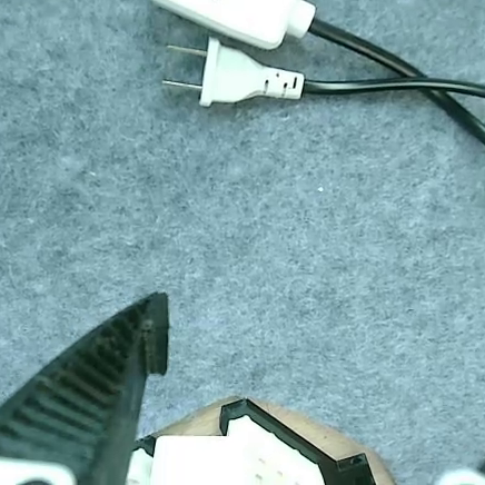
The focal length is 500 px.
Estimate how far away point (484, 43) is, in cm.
19.0
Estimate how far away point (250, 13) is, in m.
0.169
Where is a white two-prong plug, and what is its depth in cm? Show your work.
Position in the image: (234, 78)
Edges: (230, 48), (235, 102)
Apparent span = √((235 - 230)² + (102 - 48)²) = 54 px
Real span ≈ 1.9 cm
Depth = focal length · real span / apparent span = 500 · 1.9 / 54 = 17.6 cm
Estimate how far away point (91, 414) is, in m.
0.088
